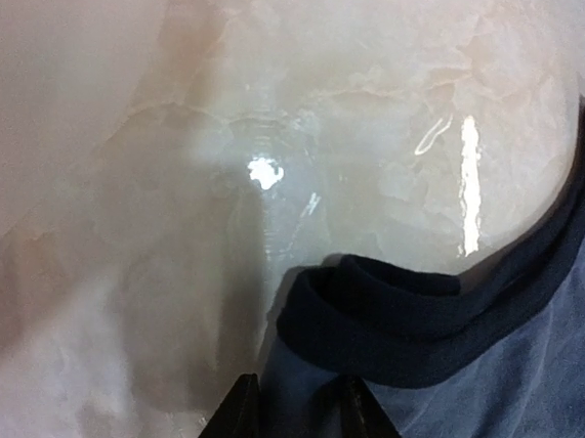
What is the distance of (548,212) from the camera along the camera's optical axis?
12.8 centimetres

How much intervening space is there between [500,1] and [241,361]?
188mm

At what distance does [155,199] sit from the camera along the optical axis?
102 millimetres

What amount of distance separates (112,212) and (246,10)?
80mm

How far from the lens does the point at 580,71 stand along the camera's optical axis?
13.1 cm

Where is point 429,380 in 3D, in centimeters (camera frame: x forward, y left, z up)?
(11.1, -5.0, -5.9)

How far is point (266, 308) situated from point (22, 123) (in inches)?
4.20

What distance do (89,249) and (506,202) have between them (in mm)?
155

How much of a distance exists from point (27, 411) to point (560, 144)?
0.259m

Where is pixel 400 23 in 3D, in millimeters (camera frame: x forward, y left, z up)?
(113, -40, 74)

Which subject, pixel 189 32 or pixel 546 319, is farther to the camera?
pixel 546 319

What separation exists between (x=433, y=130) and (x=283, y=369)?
0.097 metres

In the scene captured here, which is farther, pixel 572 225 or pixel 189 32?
pixel 572 225

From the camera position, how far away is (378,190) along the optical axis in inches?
4.47

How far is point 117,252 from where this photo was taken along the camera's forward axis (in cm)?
10.1

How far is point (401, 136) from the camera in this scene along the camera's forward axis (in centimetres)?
11.4

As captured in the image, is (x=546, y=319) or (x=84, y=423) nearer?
(x=84, y=423)

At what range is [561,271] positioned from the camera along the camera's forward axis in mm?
119

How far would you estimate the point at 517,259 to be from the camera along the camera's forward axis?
0.390 ft

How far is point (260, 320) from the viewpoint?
0.109 metres

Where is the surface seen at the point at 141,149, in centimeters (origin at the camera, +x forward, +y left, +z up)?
(10.1, 4.7, 2.1)
